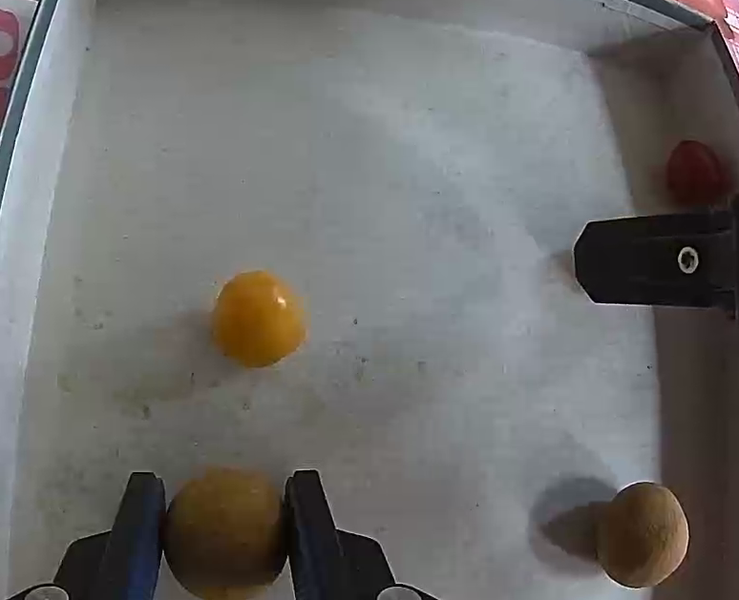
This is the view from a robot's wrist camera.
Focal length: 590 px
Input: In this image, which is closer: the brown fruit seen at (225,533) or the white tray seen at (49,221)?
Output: The brown fruit.
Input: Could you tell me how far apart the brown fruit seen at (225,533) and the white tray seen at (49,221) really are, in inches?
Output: ~3.6 in.
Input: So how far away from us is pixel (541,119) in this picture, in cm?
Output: ~17.3 cm.
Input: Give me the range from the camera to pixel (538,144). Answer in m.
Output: ~0.170 m.
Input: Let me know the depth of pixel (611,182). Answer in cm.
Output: ~17.2 cm.
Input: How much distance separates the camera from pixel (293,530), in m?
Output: ~0.103 m.
